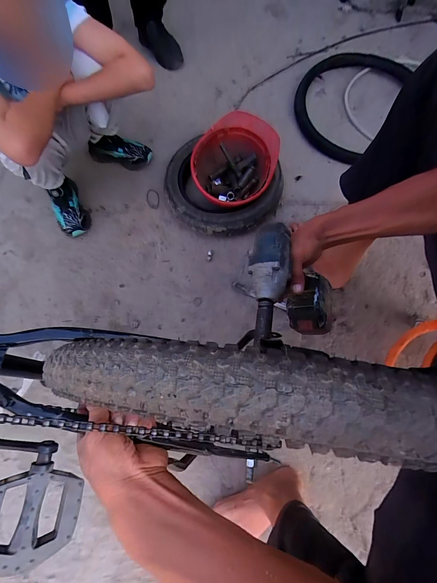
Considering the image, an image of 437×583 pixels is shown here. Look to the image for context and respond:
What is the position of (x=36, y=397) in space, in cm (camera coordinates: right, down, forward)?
(-48.1, 27.9, 71.3)

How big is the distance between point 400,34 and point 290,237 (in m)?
1.218

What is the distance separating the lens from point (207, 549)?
8.65 inches

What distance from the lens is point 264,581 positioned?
0.654 feet

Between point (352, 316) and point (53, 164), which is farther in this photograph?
point (352, 316)

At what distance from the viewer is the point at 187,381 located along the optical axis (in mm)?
141

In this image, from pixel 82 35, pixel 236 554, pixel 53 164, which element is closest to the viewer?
pixel 236 554

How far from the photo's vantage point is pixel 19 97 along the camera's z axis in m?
0.570

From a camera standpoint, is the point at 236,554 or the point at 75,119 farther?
the point at 75,119

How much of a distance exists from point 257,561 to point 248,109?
46.37 inches

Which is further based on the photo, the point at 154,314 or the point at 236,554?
the point at 154,314

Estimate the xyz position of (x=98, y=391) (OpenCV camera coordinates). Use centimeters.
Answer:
(-7.4, 6.2, 16.6)

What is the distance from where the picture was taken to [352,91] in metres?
0.975

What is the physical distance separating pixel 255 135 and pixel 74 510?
0.867m

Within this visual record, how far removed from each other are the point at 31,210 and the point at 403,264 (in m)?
1.178

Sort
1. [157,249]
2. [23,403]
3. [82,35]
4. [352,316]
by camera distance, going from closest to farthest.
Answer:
[23,403], [82,35], [352,316], [157,249]

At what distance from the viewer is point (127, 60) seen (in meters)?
0.526

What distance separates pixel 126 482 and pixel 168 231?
698mm

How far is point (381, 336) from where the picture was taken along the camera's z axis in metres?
0.712

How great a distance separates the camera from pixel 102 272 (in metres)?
0.829

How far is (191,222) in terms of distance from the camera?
78.4 centimetres

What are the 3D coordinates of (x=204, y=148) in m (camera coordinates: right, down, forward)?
(-0.039, -0.393, 0.742)

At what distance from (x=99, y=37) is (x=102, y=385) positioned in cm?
67.2
